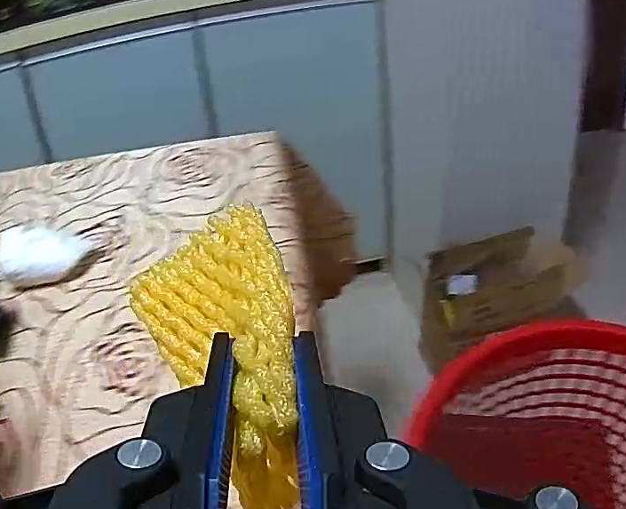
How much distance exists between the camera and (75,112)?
3.313 ft

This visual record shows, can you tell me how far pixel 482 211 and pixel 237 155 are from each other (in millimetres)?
665

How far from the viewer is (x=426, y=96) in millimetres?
963

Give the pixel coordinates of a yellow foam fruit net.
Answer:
(219, 298)

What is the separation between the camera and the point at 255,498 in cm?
11.3

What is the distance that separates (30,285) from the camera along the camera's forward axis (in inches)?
14.74

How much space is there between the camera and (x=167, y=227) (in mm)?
434

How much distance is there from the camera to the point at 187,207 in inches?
18.09

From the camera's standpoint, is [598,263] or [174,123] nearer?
[174,123]

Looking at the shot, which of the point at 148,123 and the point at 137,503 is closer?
the point at 137,503

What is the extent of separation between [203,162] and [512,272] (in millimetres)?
747

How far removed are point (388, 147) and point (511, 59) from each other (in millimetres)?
402

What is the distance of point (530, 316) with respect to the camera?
3.340ft

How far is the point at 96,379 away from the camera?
0.983 feet

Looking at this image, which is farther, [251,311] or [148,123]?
[148,123]

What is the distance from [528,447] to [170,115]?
0.942 meters

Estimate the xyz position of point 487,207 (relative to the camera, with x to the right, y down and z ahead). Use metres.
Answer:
(0.350, -0.090, 1.052)

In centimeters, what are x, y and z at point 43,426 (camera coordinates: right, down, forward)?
(-14.8, 9.9, 27.0)
